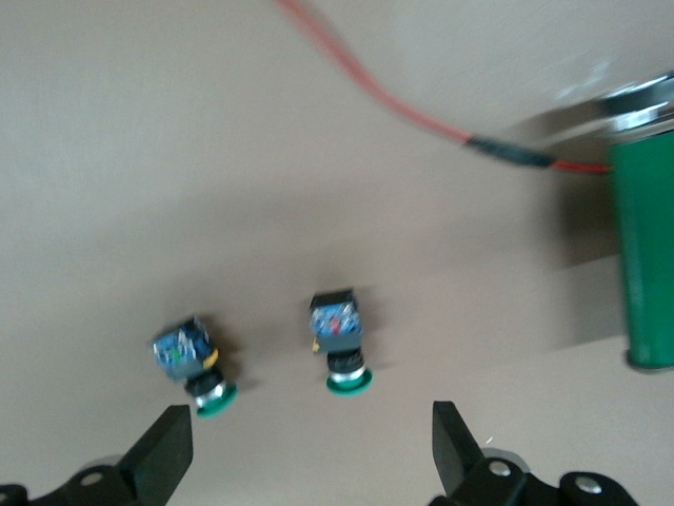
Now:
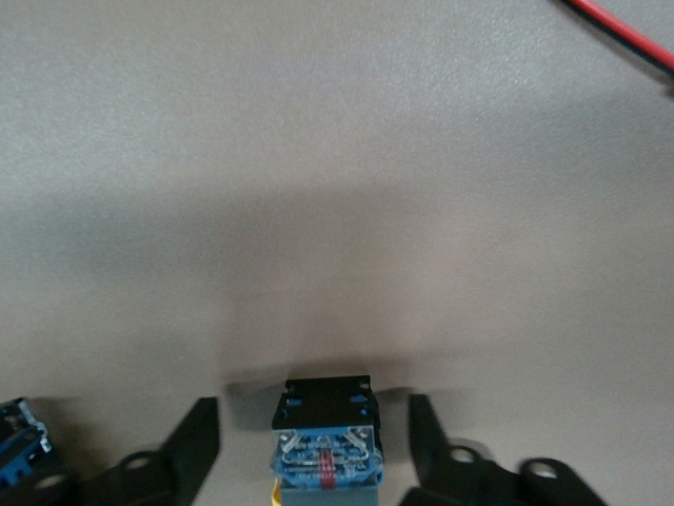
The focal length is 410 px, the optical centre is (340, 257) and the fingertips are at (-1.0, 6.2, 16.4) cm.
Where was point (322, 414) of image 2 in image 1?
[331, 302]
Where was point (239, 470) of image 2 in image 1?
[296, 343]
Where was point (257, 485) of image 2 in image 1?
[305, 346]
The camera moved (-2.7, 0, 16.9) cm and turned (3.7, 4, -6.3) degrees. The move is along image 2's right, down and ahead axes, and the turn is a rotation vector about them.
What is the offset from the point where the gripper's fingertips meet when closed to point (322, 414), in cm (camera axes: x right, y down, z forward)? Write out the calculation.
Match in image 1: (331, 302)
Lens distortion: small
Without the rotation = (331, 302) rotated by (-3.7, -4, 6.3) degrees = (296, 326)
Shift in y = 326 - 414 = -88 px
Pixels from centre = 326 - 257 = 69 px
Depth = (focal length × move down - pixels from centre × move ahead) / shift = (410 × 0 - 69 × 16.9) / (-88) = (0 - 1166.1) / (-88) = -1166.1 / (-88) = 13.3 cm
Right of the camera = (x - centre x) × depth / focal length = (322 - 340) × 13.3 / 410 = -0.6 cm
Down from the camera = (y - centre y) × depth / focal length = (414 - 257) × 13.3 / 410 = 5.1 cm
Offset = (right, down, depth) - fingertips = (-0.6, 5.1, 13.3) - (-1.0, 6.2, 16.4) = (0.4, -1.1, -3.1) cm
Between the fingers? maybe
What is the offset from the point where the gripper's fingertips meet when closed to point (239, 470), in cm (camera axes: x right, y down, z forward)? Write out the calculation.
Match in image 1: (296, 343)
Lens distortion: small
Without the rotation = (296, 343) rotated by (-3.7, -4, 6.3) degrees = (255, 365)
Shift in y = 365 - 470 = -105 px
Pixels from centre = 365 - 257 = 108 px
Depth = (focal length × move down - pixels from centre × move ahead) / shift = (410 × 0 - 108 × 16.9) / (-105) = (0 - 1825.2) / (-105) = -1825.2 / (-105) = 17.4 cm
Right of the camera = (x - centre x) × depth / focal length = (239 - 340) × 17.4 / 410 = -4.3 cm
Down from the camera = (y - centre y) × depth / focal length = (470 - 257) × 17.4 / 410 = 9.0 cm
Offset = (right, down, depth) - fingertips = (-4.3, 9.0, 17.4) - (-1.0, 6.2, 16.4) = (-3.3, 2.8, 1.0) cm
Between the fingers? no
